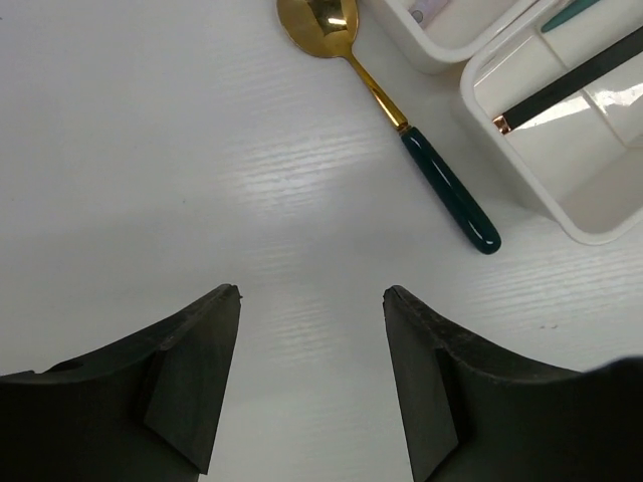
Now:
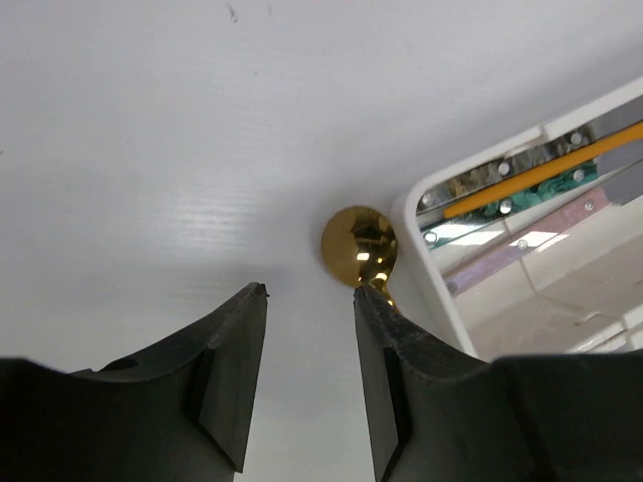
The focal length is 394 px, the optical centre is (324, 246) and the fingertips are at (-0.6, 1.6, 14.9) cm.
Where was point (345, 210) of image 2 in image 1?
out of view
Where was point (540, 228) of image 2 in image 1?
out of view
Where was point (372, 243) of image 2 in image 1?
[328, 2]
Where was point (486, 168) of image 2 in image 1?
out of view
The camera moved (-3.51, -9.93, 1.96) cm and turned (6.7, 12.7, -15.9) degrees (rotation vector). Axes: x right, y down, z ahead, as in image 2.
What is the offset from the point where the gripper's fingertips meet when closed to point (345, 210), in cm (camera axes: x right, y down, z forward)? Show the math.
Same point in image 1: out of view, so can't triangulate
Depth by eye ~ 20.1 cm
Right of the camera = (x - centre x) * depth / focal length = (345 - 324) * 20.1 / 394 = 1.1 cm
Down from the camera = (y - centre y) * depth / focal length = (210 - 246) * 20.1 / 394 = -1.8 cm
Offset = (right, down, depth) - fingertips = (1.1, -1.8, 20.1) - (-0.6, 1.6, 14.9) = (1.7, -3.4, 5.2) cm
Between the fingers? no
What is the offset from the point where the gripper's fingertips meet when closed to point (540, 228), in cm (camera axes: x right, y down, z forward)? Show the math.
Same point in image 1: out of view, so can't triangulate
Depth by eye ~ 21.6 cm
Right of the camera = (x - centre x) * depth / focal length = (540 - 324) * 21.6 / 394 = 11.8 cm
Down from the camera = (y - centre y) * depth / focal length = (228 - 246) * 21.6 / 394 = -1.0 cm
Offset = (right, down, depth) - fingertips = (11.8, -1.0, 21.6) - (-0.6, 1.6, 14.9) = (12.4, -2.6, 6.7) cm
Between the fingers? no
